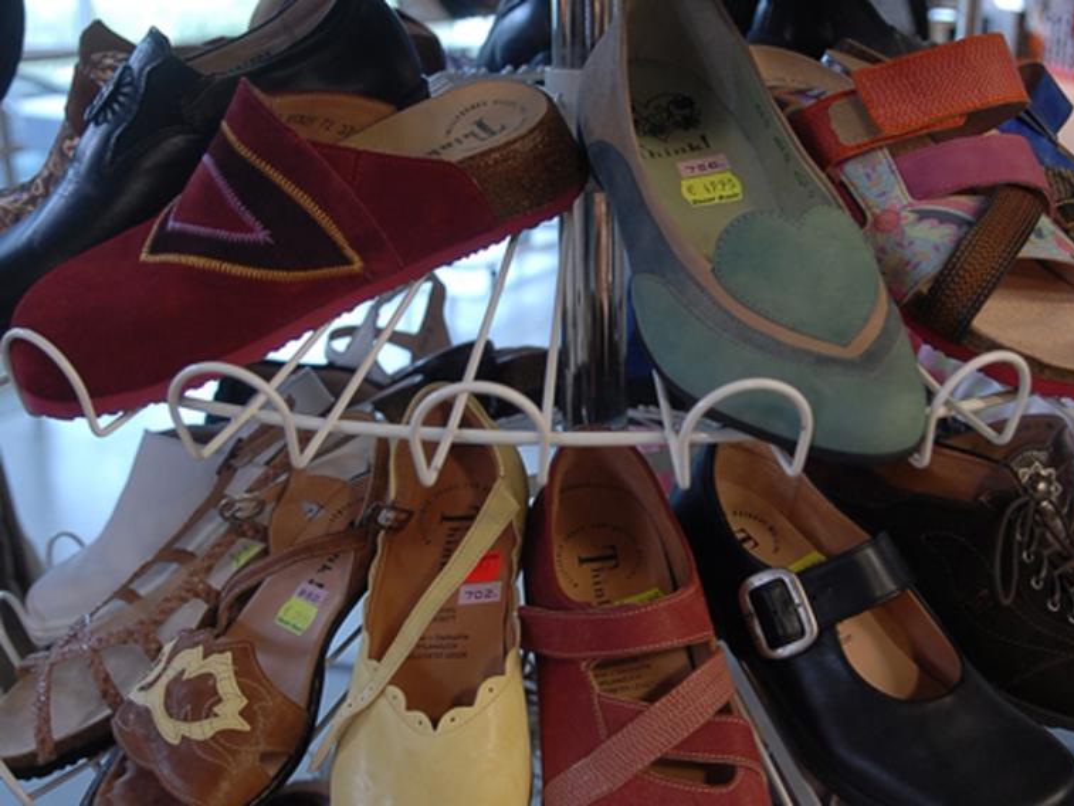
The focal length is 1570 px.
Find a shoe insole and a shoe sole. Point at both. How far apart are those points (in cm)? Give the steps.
Shoe insole: pixel (1023, 288), depth: about 69.0 cm
Shoe sole: pixel (304, 322), depth: about 62.8 cm
Offset in the image plane: about 30.2 cm
Depth offset = 69.0 - 62.8 = 6.2 cm
Straight-line distance = sqrt(offset in the image plane^2 + depth offset^2) = sqrt(30.2^2 + 6.2^2) = 30.8 cm
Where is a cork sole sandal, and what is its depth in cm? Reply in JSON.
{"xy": [961, 210], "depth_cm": 64.8}
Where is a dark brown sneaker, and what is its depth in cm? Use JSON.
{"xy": [1025, 582], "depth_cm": 71.3}
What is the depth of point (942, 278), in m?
0.630
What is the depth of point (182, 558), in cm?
76.1
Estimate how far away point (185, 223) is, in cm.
62.8
